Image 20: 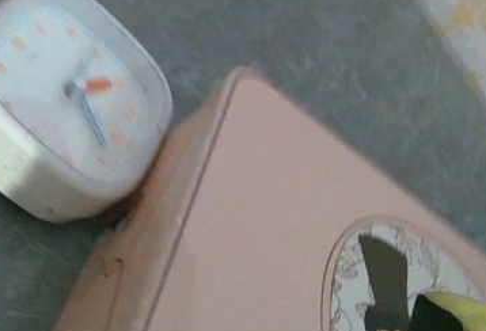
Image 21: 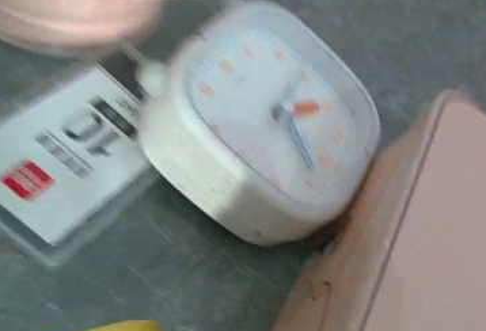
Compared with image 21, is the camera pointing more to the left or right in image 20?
Right

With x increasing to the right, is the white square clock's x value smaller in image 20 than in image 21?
Yes

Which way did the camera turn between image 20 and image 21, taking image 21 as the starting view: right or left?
Right

